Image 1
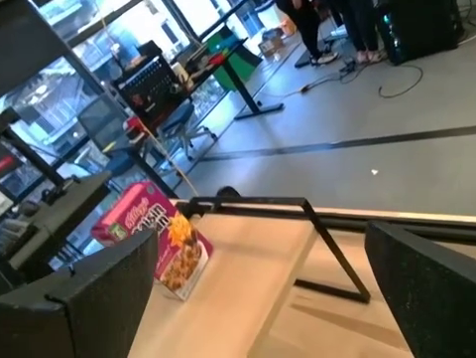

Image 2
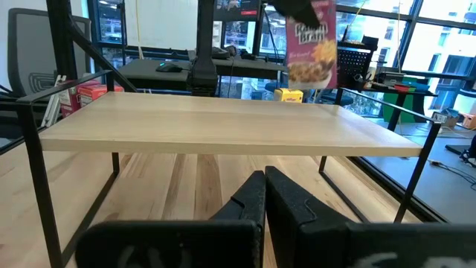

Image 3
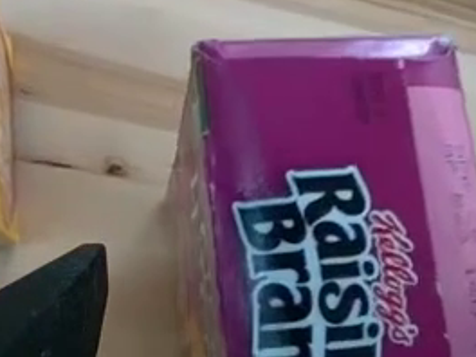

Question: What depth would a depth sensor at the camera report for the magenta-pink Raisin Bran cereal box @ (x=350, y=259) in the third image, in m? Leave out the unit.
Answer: 0.08

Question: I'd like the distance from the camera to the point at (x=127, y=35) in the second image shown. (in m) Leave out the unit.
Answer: 2.90

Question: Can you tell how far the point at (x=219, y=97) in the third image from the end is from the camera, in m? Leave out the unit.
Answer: 4.49

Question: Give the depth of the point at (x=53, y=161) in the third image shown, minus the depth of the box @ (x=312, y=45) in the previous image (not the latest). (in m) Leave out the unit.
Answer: -0.14

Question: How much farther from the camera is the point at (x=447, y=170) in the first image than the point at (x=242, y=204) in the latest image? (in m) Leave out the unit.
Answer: 1.51

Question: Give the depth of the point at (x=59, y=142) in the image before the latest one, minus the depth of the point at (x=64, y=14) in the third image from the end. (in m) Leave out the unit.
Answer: -3.13

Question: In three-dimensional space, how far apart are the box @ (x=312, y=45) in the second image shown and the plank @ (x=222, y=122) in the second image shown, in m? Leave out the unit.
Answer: 0.17

